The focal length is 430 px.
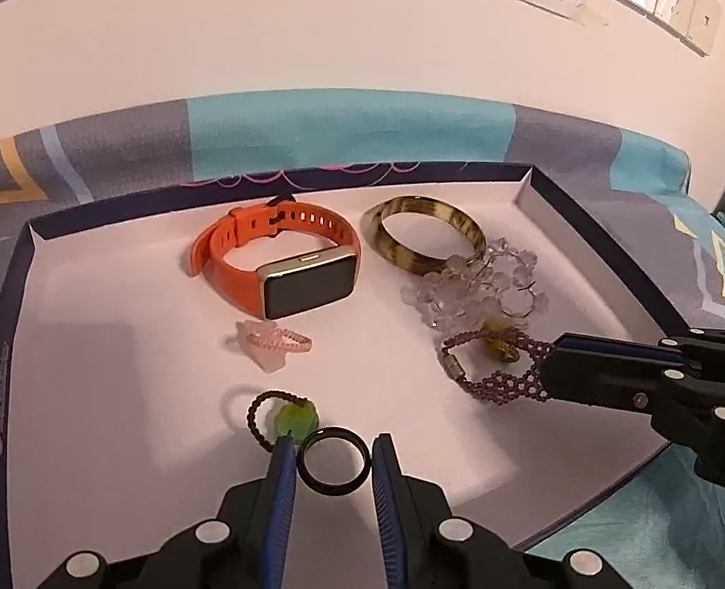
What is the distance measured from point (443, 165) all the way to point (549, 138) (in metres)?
0.183

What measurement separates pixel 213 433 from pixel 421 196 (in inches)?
6.74

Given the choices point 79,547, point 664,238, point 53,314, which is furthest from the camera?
point 664,238

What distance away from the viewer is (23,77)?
176 millimetres

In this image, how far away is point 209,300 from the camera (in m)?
0.174

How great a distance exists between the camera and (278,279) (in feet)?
0.524

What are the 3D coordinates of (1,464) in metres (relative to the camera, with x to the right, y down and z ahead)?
(-0.109, 0.048, 0.089)

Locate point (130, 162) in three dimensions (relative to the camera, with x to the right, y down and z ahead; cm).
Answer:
(-13.9, -8.4, 22.8)

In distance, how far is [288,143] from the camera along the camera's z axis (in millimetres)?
266

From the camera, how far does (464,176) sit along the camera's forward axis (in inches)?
9.86

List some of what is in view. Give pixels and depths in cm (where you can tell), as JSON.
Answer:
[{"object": "black ring", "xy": [335, 461]}, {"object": "white tray", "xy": [101, 320], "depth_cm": 15.7}]

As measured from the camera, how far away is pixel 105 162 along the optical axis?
22.0cm

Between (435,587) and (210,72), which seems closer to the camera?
(435,587)

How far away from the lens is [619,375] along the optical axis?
122 mm

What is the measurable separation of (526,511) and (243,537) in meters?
0.104

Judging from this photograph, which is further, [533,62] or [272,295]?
[533,62]

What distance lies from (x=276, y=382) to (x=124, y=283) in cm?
8.6

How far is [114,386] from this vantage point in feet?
0.450
